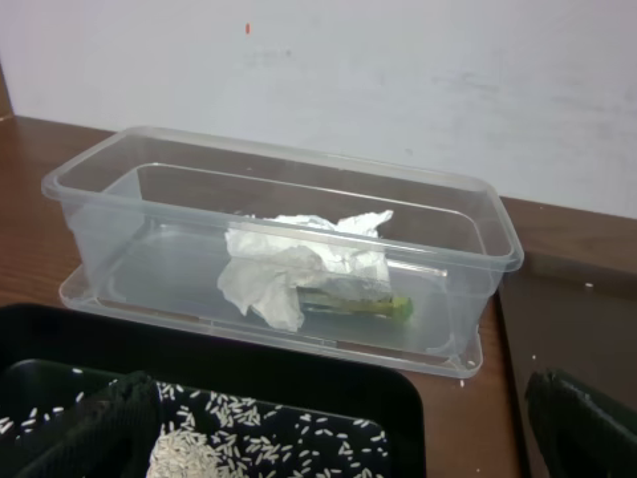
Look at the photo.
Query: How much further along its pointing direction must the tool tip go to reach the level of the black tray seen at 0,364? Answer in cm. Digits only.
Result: 14
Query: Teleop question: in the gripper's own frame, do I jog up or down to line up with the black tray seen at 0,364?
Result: down
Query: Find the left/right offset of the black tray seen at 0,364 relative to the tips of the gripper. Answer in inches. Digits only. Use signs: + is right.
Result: -9
